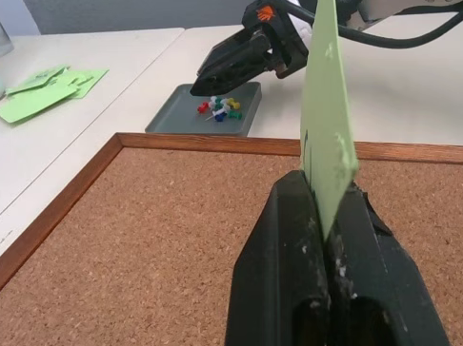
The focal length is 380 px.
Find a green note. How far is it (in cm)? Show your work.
Location: (41, 78)
Edge pixels: (9, 94), (67, 65)
Span in the image = sqrt((67 - 9)^2 + (94 - 65)^2) = 65 px
Actual span ≈ 8.7 cm
Distance = focal length * actual span / span in the image = 380 * 8.7 / 65 = 50.9 cm
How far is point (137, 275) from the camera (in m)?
0.206
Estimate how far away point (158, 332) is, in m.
0.178
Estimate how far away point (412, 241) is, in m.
0.201
